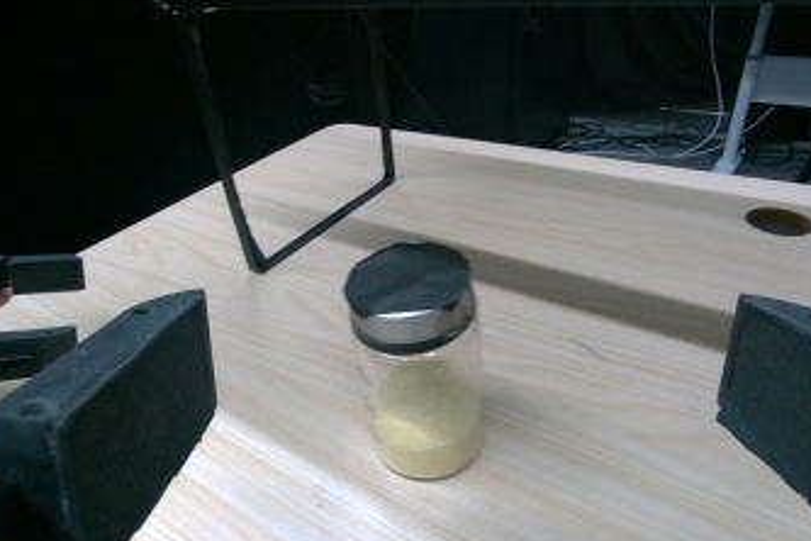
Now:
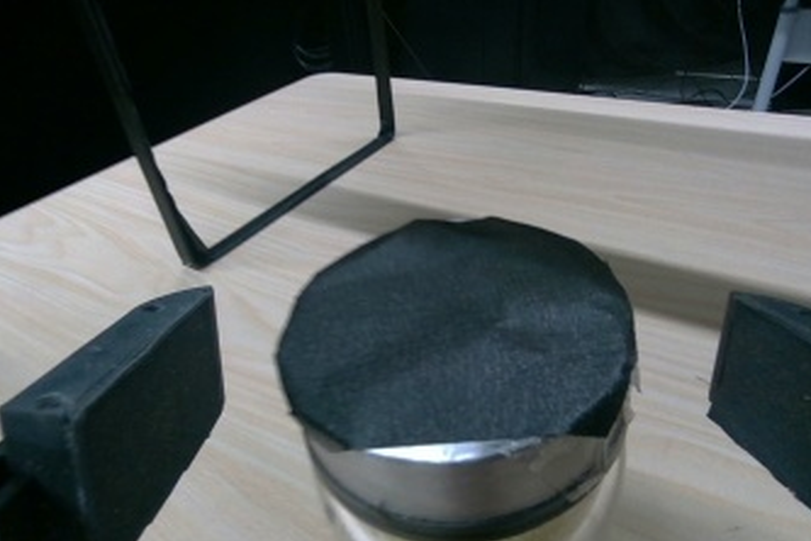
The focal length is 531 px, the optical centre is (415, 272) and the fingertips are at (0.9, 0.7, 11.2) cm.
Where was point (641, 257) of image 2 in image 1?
[551, 267]
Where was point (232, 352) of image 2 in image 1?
[288, 323]
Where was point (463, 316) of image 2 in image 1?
[411, 277]
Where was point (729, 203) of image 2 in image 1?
[619, 233]
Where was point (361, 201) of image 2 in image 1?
[370, 228]
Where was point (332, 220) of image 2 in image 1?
[349, 242]
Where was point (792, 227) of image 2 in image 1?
[654, 250]
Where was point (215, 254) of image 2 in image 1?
[271, 263]
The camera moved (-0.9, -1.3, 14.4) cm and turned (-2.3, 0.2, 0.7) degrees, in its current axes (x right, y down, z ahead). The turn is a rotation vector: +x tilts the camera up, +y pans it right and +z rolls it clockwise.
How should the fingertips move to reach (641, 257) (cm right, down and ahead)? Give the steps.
Same point in image 1: (551, 267)
Lens distortion: small
Without the rotation = (551, 267) rotated by (2.3, -0.2, -0.7) degrees = (549, 244)
Shift in x = 549 − 641 = -92 px
Pixels from centre = 549 − 415 = 134 px
Depth = (focal length × move right − pixels from centre × move ahead) ÷ shift = (531 × (-0.9) − 134 × 14.4) ÷ (-92) = (-477.9 − 1929.6) ÷ (-92) = -2407.5 ÷ (-92) = 26.2 cm
Right of the camera = (x − centre x) × depth ÷ focal length = (641 − 415) × 26.2 ÷ 531 = 11.2 cm
Down from the camera = (y − centre y) × depth ÷ focal length = (257 − 272) × 26.2 ÷ 531 = -0.7 cm
Offset = (right, down, depth) − fingertips = (11.2, -0.7, 26.2) − (0.9, 0.7, 11.2) = (10.3, -1.4, 15.0) cm
Between the fingers? no
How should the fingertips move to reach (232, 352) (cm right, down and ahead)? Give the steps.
Same point in image 1: (288, 323)
Lens distortion: small
Without the rotation = (288, 323) rotated by (2.3, -0.2, -0.7) degrees = (287, 303)
Shift in x = 287 − 232 = 55 px
Pixels from centre = 287 − 415 = -128 px
Depth = (focal length × move right − pixels from centre × move ahead) ÷ shift = (531 × (-0.9) − (-128) × 14.4) ÷ 55 = (-477.9 − (-1843.2)) ÷ 55 = 1365.3 ÷ 55 = 24.8 cm
Right of the camera = (x − centre x) × depth ÷ focal length = (232 − 415) × 24.8 ÷ 531 = -8.5 cm
Down from the camera = (y − centre y) × depth ÷ focal length = (352 − 272) × 24.8 ÷ 531 = 3.7 cm
Offset = (right, down, depth) − fingertips = (-8.5, 3.7, 24.8) − (0.9, 0.7, 11.2) = (-9.4, 3.0, 13.6) cm
Between the fingers? no
